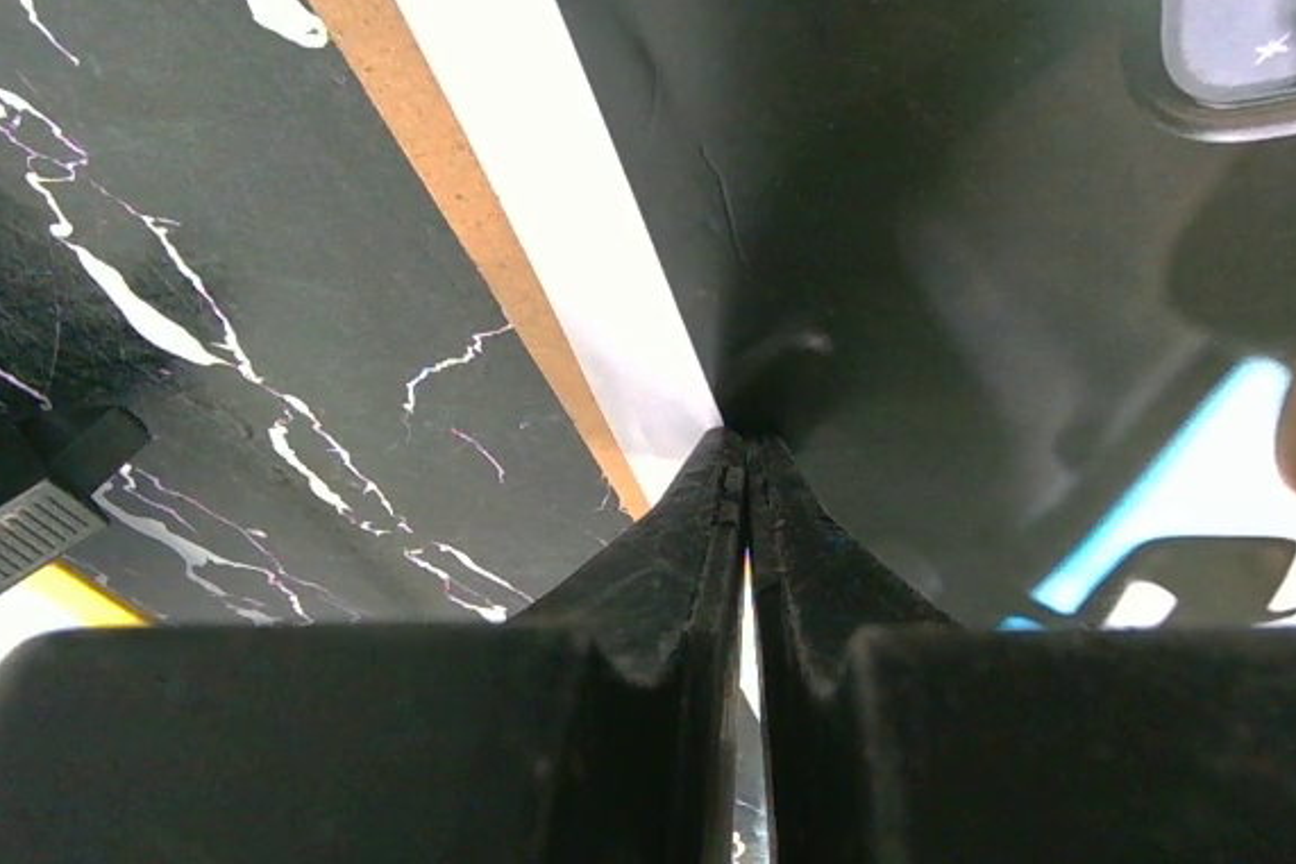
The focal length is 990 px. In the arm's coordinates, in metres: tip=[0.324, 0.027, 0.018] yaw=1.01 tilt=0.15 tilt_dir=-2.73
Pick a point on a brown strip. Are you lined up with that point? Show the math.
Brown strip: at (414, 105)
Spot straight below the gripper: (747, 432)
Offset right in the picture ≈ -0.039 m
Offset up in the picture ≈ 0.055 m
Picture right, in the arm's axes = (cos(yaw), sin(yaw)) = (cos(1.01), sin(1.01)) = (0.532, 0.847)
Picture up, in the arm's axes = (-sin(yaw), cos(yaw)) = (-0.847, 0.532)
Move = offset right × picture right + offset up × picture up = -0.039 × (0.532, 0.847) + 0.055 × (-0.847, 0.532) = (-0.067, -0.004) m
Target = tip + move = (0.324, 0.027) + (-0.067, -0.004) = (0.257, 0.023) m
Length of the move = √((-0.067)² + (-0.004)²) = 0.067 m
Lined up (within 0.02 m)? 0.067 ≥ 0.02, so no
